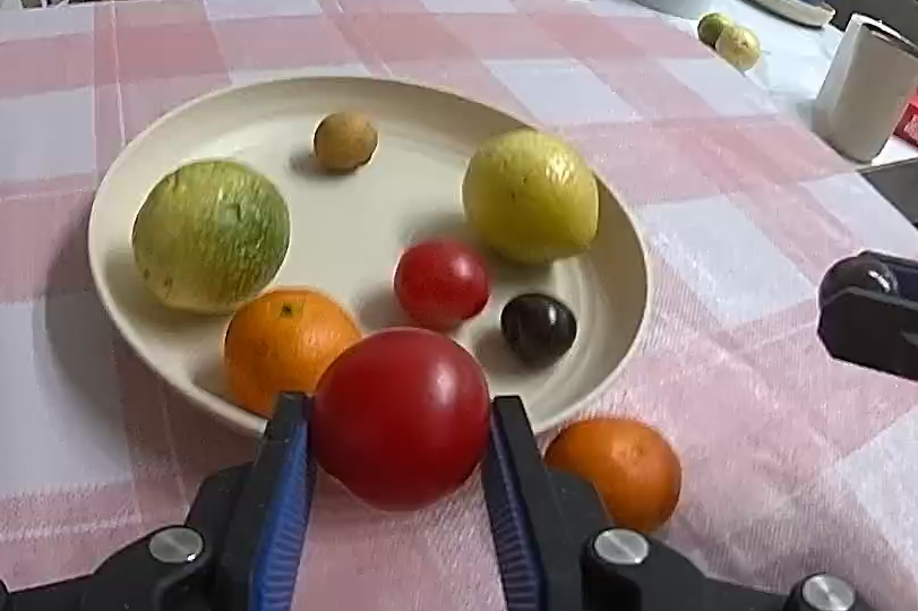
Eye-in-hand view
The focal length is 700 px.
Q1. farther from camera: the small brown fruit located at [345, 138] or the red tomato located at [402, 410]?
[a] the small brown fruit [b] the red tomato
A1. a

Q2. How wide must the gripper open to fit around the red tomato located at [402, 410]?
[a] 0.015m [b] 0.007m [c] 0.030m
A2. c

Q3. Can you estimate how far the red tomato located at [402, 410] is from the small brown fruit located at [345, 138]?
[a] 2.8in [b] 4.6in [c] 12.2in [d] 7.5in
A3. d

